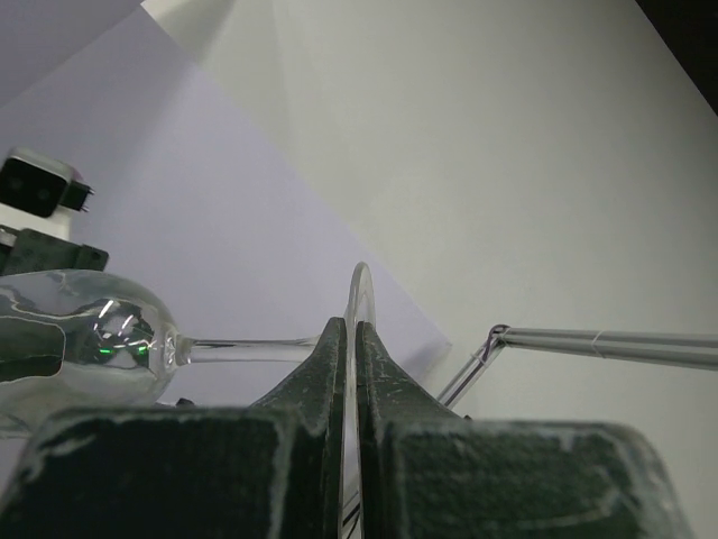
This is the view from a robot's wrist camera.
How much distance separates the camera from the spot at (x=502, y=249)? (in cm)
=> I'd say 110.2 cm.
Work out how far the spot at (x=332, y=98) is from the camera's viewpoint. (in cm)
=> The depth is 99.9 cm.
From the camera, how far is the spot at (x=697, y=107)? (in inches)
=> Around 52.5 in.
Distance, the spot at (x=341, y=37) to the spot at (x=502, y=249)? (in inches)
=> My estimate is 25.1 in.
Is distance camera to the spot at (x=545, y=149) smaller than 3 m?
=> Yes
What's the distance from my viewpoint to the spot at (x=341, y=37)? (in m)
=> 1.016 m.
